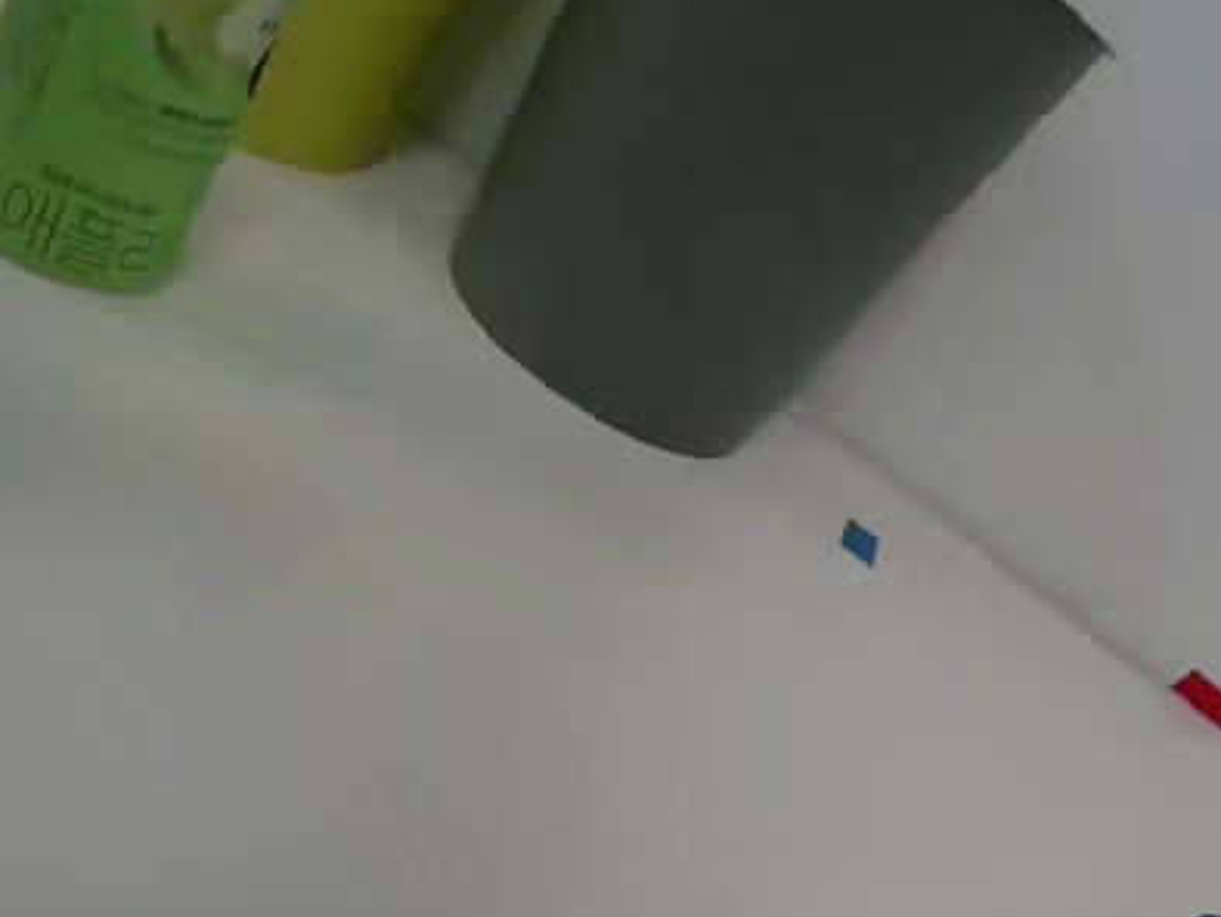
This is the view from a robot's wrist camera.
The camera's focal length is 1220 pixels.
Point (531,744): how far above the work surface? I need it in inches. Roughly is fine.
0
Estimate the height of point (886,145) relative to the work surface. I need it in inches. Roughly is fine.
6
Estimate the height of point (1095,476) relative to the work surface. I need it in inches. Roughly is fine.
3
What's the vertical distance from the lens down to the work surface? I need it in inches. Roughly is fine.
8
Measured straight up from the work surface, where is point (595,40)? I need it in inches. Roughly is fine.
5
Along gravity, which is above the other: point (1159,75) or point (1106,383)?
point (1159,75)
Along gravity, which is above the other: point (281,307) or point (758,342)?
point (758,342)
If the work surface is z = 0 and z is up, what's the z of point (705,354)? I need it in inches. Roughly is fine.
2
